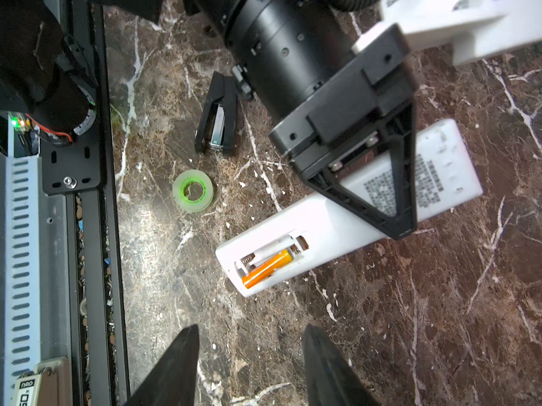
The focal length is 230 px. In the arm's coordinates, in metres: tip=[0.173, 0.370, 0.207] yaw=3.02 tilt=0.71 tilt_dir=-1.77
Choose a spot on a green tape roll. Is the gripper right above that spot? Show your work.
Green tape roll: at (192, 190)
Where the gripper would land: (237, 293)
Error right in the image ≈ -0.060 m
Error up in the image ≈ 0.124 m
Image right, in the arm's axes = (cos(yaw), sin(yaw)) = (cos(3.02), sin(3.02)) = (-0.993, 0.121)
Image up, in the arm's axes = (-sin(yaw), cos(yaw)) = (-0.121, -0.993)
Move = error right × image right + error up × image up = -0.060 × (-0.993, 0.121) + 0.124 × (-0.121, -0.993) = (0.045, -0.130) m
New position = tip + move = (0.173, 0.370) + (0.045, -0.130) = (0.218, 0.240) m
Length of the move = √(0.045² + (-0.130)²) = 0.138 m
Lined up (within 0.02 m)? 0.138 ≥ 0.02, so no
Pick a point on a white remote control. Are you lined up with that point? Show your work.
White remote control: at (324, 225)
Where the gripper would land: (237, 293)
Error right in the image ≈ 0.058 m
Error up in the image ≈ 0.054 m
Image right, in the arm's axes = (cos(yaw), sin(yaw)) = (cos(3.02), sin(3.02)) = (-0.993, 0.121)
Image up, in the arm's axes = (-sin(yaw), cos(yaw)) = (-0.121, -0.993)
Move = error right × image right + error up × image up = 0.058 × (-0.993, 0.121) + 0.054 × (-0.121, -0.993) = (-0.064, -0.047) m
New position = tip + move = (0.173, 0.370) + (-0.064, -0.047) = (0.109, 0.323) m
Length of the move = √((-0.064)² + (-0.047)²) = 0.079 m
Lined up (within 0.02 m)? 0.079 ≥ 0.02, so no
